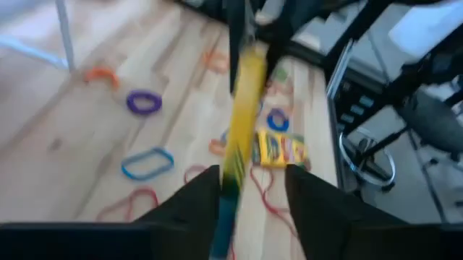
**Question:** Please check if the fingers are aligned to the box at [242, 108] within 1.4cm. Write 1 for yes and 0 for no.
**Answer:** 0

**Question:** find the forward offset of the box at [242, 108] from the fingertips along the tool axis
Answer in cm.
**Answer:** about 1.3cm

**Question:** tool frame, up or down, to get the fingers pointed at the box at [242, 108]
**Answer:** up

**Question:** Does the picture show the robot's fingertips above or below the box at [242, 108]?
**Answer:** below

